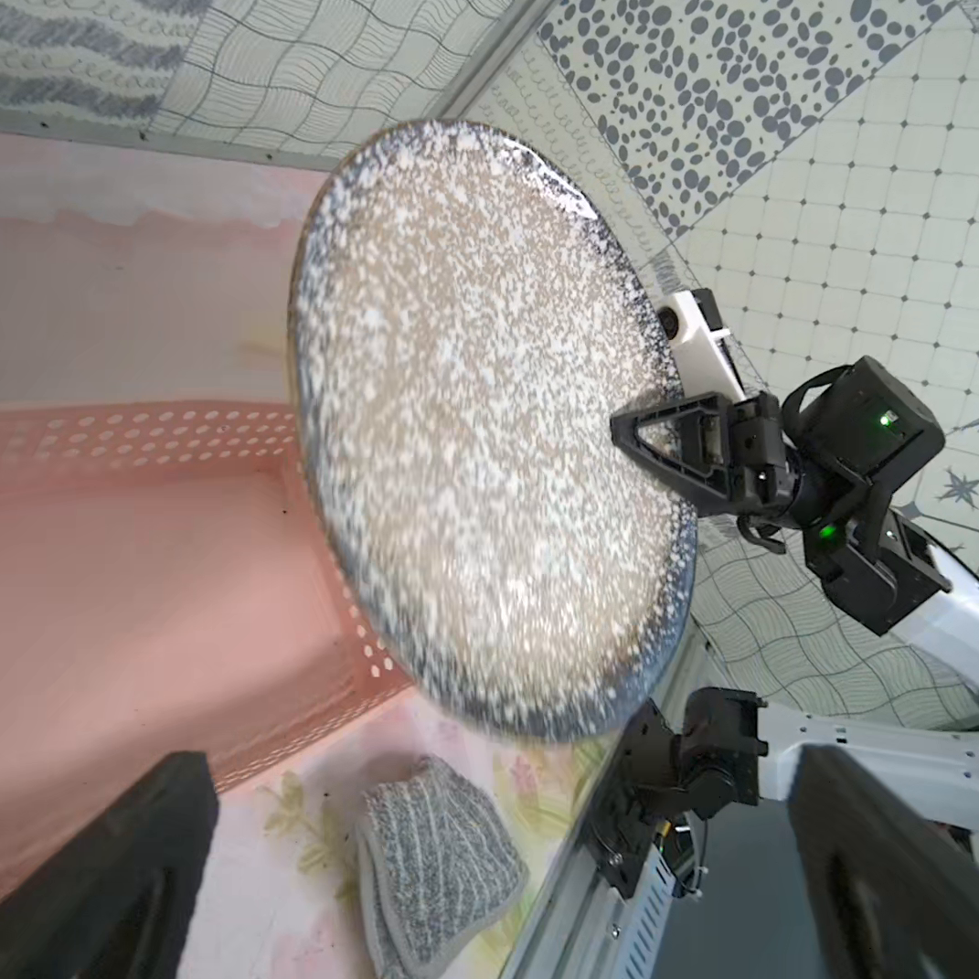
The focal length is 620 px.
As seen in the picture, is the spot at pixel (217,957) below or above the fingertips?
The spot at pixel (217,957) appears below the fingertips in the picture.

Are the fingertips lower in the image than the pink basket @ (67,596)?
Yes.

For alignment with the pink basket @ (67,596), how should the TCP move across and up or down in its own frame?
It's 25.6 cm to the left and 15.5 cm down in the gripper's frame.

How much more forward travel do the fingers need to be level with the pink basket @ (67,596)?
Still 22.1 cm.

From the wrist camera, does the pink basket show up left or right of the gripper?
Left, that's it.

